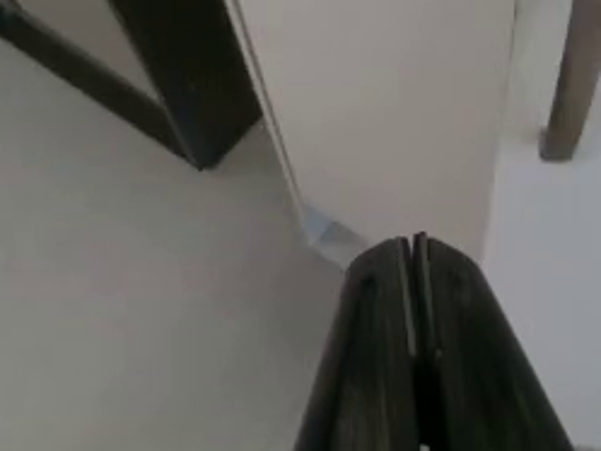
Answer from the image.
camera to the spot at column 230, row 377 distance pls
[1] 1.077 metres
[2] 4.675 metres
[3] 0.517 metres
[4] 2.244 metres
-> 1
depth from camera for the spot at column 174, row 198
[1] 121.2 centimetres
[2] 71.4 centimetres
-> 1
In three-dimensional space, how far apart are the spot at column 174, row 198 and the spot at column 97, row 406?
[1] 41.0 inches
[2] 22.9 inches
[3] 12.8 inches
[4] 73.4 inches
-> 3
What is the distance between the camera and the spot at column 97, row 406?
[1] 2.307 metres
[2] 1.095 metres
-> 2
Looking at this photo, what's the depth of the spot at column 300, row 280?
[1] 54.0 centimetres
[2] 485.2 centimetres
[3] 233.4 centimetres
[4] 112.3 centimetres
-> 4
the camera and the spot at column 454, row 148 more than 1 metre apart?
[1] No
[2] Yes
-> 1
